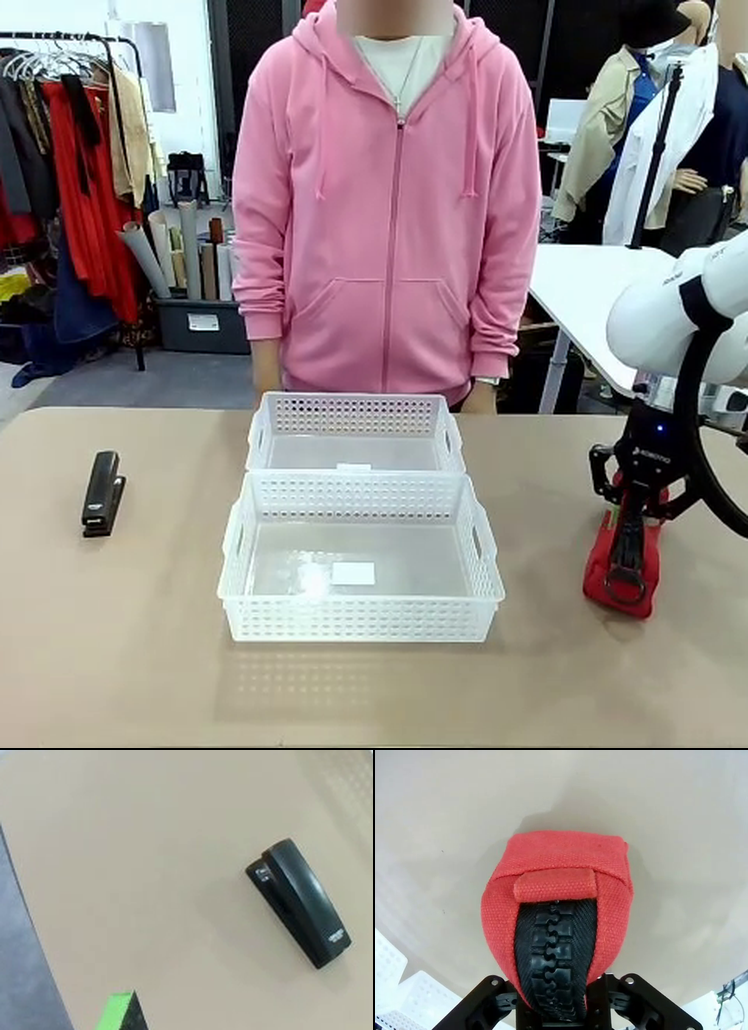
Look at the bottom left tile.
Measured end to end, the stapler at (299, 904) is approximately 11.4 cm.
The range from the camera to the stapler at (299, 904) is 46.6 cm.
